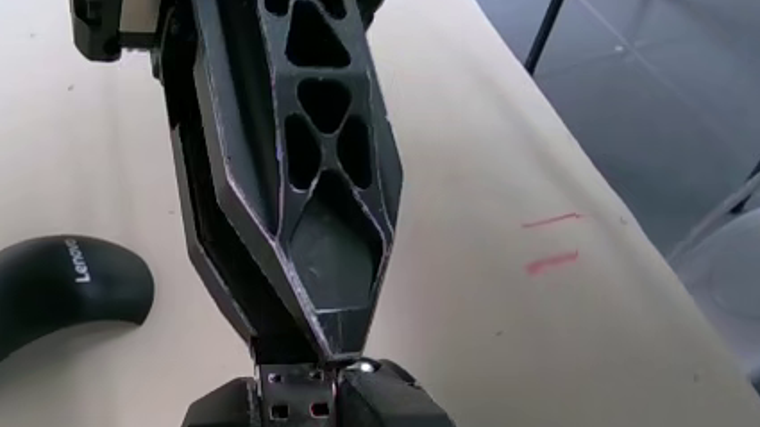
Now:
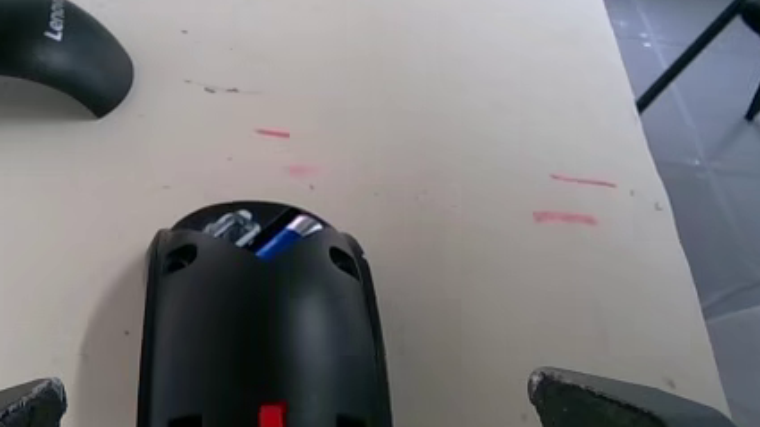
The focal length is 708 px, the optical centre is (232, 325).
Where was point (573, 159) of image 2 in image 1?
[536, 204]
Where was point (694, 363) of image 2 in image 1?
[705, 353]
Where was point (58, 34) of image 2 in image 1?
[85, 276]
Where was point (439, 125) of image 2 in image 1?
[416, 218]
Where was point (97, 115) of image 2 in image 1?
[138, 323]
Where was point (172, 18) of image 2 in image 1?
[157, 205]
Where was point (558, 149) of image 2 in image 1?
[520, 199]
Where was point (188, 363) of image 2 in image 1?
out of view
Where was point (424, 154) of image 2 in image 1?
[415, 250]
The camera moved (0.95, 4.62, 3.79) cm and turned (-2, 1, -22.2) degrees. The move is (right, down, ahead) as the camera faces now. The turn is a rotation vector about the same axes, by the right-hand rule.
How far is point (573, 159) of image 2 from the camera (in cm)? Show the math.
Same point in image 1: (536, 204)
Lens distortion: small
Without the rotation = (536, 204) rotated by (2, -1, 22.2) degrees = (551, 301)
Disparity in y = 301 − 159 = 142 px
Pixels from centre = 301 − 325 = -24 px
Depth = (focal length × move down − pixels from centre × move ahead) ÷ disparity = (708 × 4.62 − (-24) × 3.79) ÷ 142 = (3270.96 − (-90.96)) ÷ 142 = 3361.92 ÷ 142 = 23.7 cm
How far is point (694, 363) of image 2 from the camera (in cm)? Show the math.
Same point in image 1: (705, 353)
Lens distortion: too large to triangulate
Depth by eye ≈ 18.6 cm
